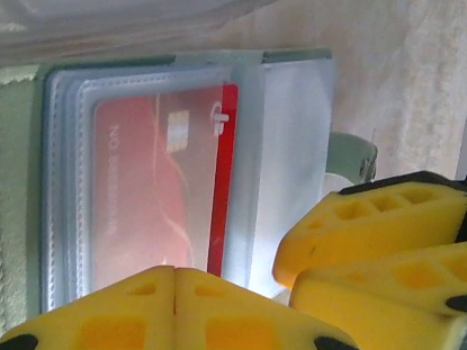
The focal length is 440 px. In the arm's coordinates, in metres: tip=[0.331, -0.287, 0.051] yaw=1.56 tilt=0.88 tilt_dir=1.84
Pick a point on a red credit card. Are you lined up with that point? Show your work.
Red credit card: pixel (162, 144)
Going straight down, the gripper lands at: (104, 254)
Error right in the image ≈ 0.020 m
Error up in the image ≈ 0.024 m
Image right, in the arm's axes = (cos(yaw), sin(yaw)) = (cos(1.56), sin(1.56)) = (0.011, 1.000)
Image up, in the arm's axes = (-sin(yaw), cos(yaw)) = (-1.000, 0.011)
Move = error right × image right + error up × image up = 0.020 × (0.011, 1.000) + 0.024 × (-1.000, 0.011) = (-0.024, 0.020) m
Goal = tip + move = (0.331, -0.287) + (-0.024, 0.020) = (0.307, -0.267) m
Length of the move = √((-0.024)² + 0.020²) = 0.031 m
Lined up (within 0.02 m)? 0.031 ≥ 0.02, so no
